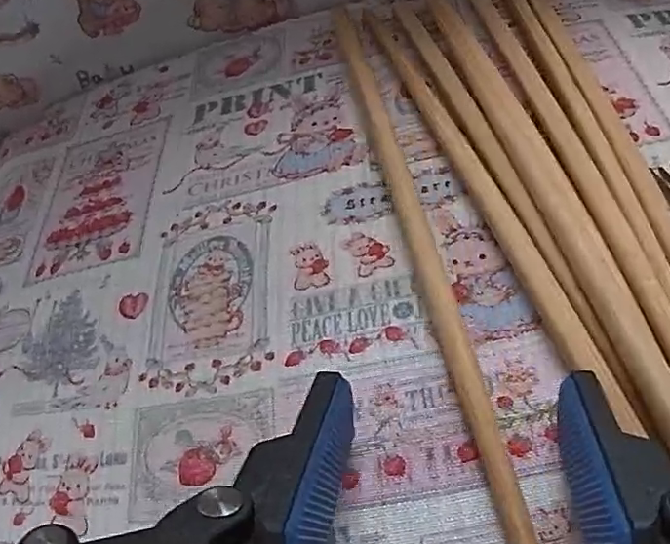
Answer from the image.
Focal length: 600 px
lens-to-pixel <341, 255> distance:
7 inches
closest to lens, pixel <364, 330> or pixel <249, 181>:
pixel <364, 330>
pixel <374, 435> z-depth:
5 inches
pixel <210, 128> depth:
9 inches
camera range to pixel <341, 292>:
6 inches
